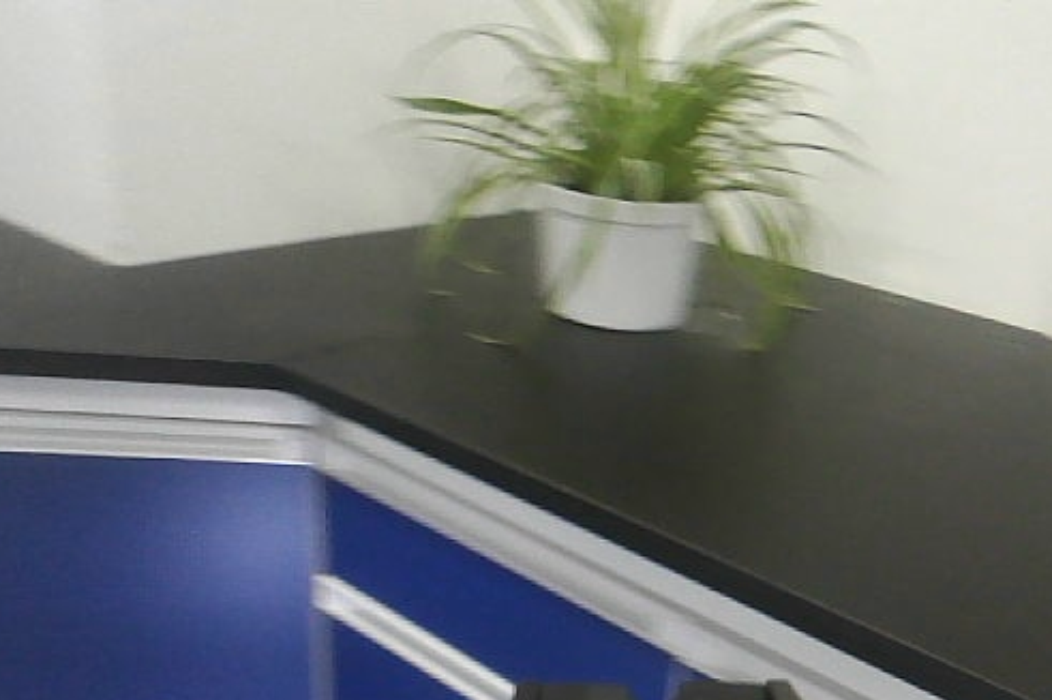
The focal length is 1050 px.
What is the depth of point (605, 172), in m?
1.009
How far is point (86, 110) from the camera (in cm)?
102.7
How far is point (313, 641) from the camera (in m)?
0.980
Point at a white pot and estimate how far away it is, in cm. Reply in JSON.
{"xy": [615, 257], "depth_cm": 101.4}
